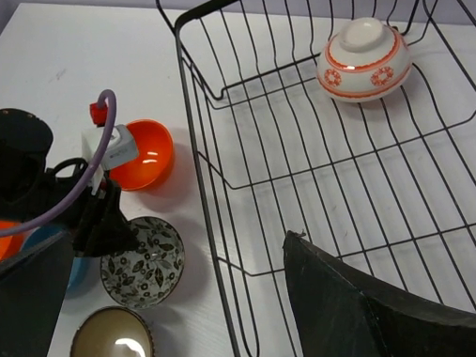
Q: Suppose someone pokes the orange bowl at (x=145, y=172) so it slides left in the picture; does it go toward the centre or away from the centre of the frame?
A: away from the centre
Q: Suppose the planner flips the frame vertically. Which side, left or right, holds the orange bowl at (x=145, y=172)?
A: left
